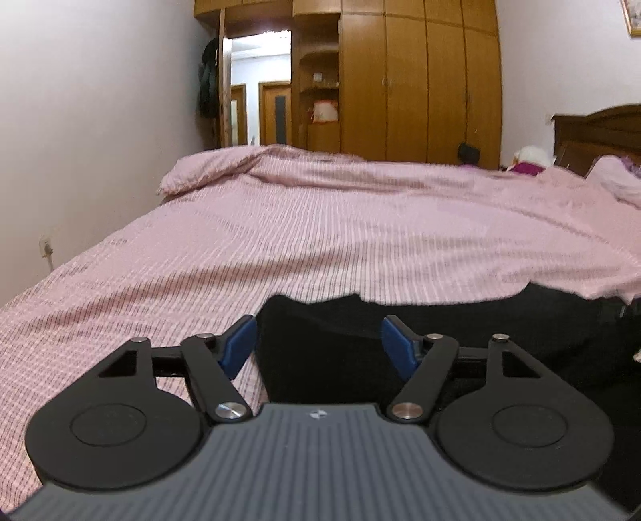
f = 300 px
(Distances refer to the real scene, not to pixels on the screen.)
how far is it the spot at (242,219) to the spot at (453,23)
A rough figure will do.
About 319 centimeters

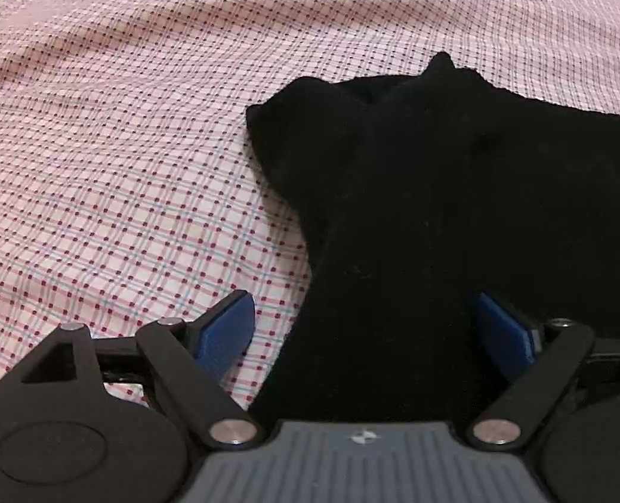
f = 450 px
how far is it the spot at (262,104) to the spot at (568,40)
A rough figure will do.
About 30 centimeters

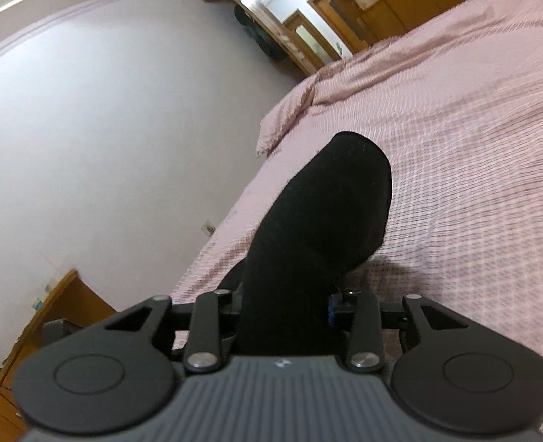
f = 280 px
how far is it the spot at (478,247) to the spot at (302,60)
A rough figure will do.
About 306 centimeters

